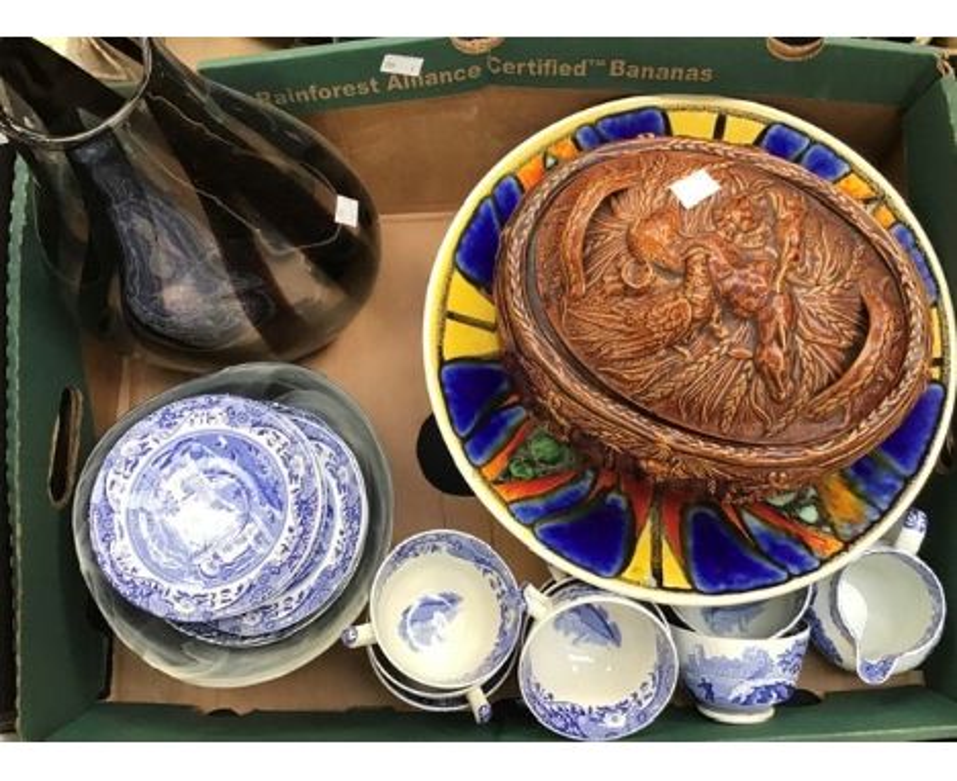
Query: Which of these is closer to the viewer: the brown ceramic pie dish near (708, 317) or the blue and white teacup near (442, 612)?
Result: It looks like the brown ceramic pie dish is nearer.
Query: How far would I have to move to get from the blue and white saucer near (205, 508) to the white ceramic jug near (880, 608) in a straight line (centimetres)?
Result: They're about 45.0 cm apart.
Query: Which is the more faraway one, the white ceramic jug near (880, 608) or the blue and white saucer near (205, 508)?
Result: The farther one is the white ceramic jug.
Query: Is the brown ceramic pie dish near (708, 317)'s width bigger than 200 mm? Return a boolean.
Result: True
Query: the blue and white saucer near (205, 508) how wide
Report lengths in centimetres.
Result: My estimate is 12.8 cm.
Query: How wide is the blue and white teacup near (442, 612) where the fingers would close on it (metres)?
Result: Maybe 0.097 m.
